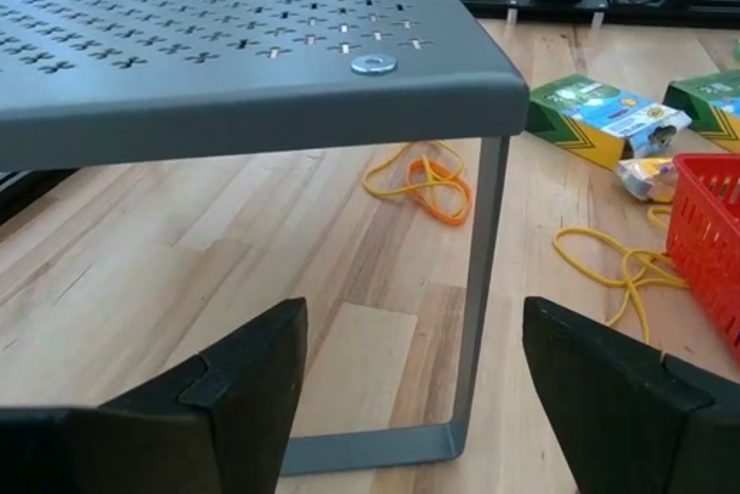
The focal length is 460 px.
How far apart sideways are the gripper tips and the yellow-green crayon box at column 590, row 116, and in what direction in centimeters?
right: 15.0
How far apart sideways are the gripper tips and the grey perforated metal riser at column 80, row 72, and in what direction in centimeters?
left: 7.4
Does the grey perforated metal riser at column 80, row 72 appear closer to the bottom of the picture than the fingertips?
no
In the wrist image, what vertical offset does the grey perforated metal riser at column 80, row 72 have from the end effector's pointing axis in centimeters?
up: 5.6
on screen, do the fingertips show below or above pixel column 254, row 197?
below
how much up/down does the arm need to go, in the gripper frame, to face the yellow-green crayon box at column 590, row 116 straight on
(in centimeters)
up: 2.4
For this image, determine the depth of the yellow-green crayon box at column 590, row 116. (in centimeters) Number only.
34.6
